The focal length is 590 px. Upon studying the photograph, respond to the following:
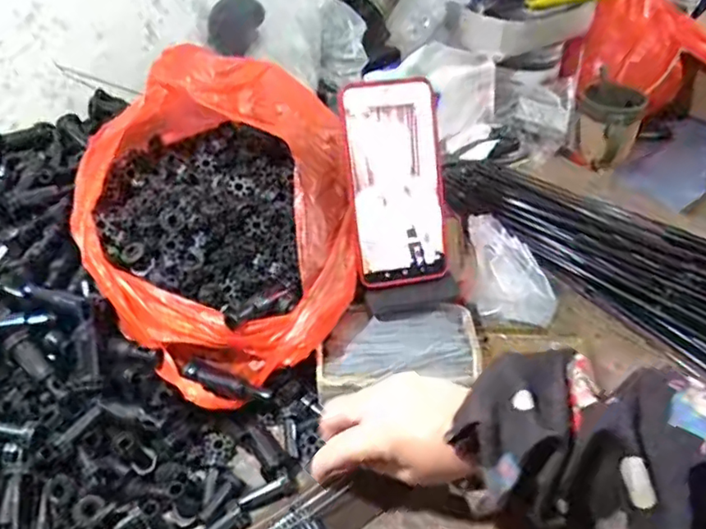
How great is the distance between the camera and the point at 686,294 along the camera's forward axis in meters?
0.529

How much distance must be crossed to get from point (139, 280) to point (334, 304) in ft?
0.483

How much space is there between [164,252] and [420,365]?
0.737ft

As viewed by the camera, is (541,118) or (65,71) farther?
(541,118)

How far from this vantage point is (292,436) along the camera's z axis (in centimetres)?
44.9

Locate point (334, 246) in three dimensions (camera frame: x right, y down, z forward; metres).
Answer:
(-0.015, -0.014, 0.471)

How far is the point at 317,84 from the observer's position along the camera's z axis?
728mm

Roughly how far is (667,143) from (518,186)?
40.2cm

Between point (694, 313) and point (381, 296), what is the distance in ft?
0.903

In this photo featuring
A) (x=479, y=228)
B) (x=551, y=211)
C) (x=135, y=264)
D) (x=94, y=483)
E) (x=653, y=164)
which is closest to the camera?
(x=94, y=483)

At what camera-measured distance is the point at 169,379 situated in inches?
17.27

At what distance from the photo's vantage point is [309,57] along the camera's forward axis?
2.311ft

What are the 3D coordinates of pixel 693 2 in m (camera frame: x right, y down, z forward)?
(0.638, -0.490, 1.107)

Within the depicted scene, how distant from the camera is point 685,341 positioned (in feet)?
1.667

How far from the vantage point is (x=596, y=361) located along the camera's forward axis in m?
0.513

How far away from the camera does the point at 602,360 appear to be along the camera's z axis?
514 millimetres

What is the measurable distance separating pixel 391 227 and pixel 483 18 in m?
0.429

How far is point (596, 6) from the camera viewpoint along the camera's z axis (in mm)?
847

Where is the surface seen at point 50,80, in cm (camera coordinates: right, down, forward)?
(-33.3, -20.2, 65.1)

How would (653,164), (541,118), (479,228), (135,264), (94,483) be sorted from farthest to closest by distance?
(653,164), (541,118), (479,228), (135,264), (94,483)

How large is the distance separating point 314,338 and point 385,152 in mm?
159

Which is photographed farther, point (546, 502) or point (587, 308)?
point (587, 308)

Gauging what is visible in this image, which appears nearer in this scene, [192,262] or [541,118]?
[192,262]
